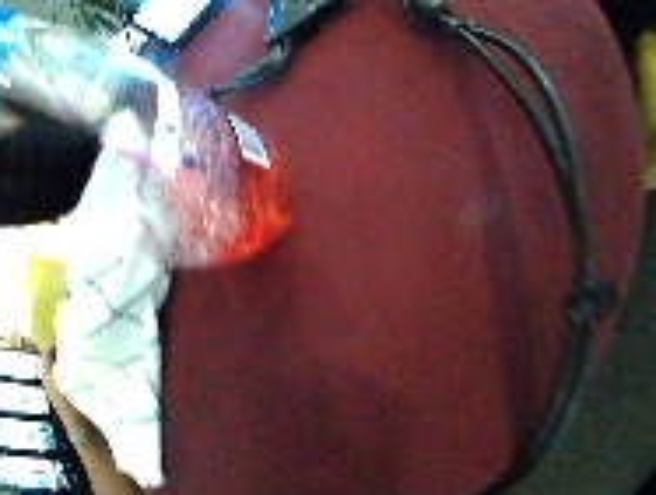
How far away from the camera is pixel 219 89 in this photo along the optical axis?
0.16 m

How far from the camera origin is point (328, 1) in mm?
116

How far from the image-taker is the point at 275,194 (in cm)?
12.1

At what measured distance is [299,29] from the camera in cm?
13.2

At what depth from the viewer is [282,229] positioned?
13.0 cm
